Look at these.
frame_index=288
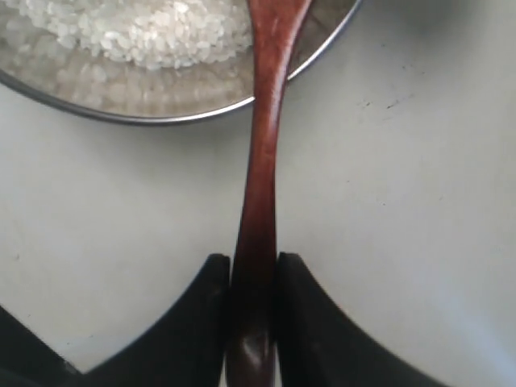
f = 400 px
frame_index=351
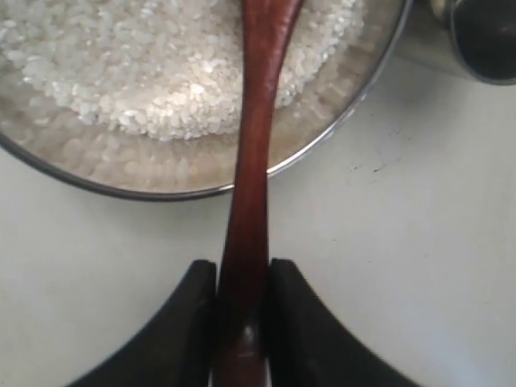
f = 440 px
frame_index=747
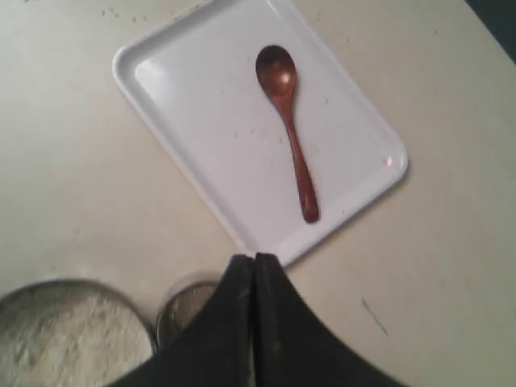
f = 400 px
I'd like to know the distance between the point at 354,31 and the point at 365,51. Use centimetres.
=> 2.5
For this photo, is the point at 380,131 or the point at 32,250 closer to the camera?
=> point at 32,250
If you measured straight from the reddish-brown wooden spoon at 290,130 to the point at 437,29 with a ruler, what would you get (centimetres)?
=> 20.4
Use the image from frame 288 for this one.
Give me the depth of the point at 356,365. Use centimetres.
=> 6.5
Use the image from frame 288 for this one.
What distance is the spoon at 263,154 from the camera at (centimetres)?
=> 10.2
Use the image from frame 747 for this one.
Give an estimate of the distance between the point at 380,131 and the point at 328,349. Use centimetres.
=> 35.5
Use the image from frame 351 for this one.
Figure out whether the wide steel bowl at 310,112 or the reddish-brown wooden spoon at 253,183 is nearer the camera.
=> reddish-brown wooden spoon
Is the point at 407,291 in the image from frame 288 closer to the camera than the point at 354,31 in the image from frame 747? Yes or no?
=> yes
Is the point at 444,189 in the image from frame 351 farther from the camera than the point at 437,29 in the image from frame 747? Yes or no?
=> no
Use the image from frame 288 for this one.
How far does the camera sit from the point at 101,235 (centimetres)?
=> 21.7
